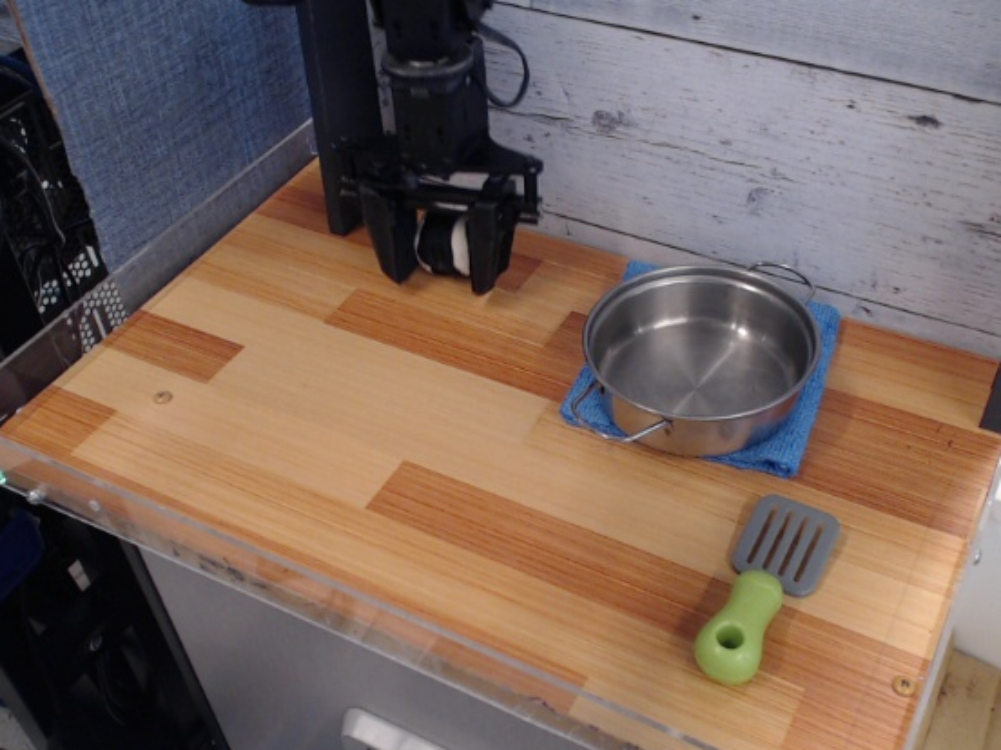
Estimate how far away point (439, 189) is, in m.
0.52
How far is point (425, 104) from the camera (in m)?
0.48
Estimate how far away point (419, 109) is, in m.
0.48
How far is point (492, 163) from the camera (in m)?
0.50
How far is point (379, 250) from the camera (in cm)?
53.6
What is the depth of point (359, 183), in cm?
52.7
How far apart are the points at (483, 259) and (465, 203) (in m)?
0.03
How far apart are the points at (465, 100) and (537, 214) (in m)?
0.06
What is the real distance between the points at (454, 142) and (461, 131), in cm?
0.9
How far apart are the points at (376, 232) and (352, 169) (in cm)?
3.2
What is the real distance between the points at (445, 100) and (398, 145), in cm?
3.5
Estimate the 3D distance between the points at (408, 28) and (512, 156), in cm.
7.4
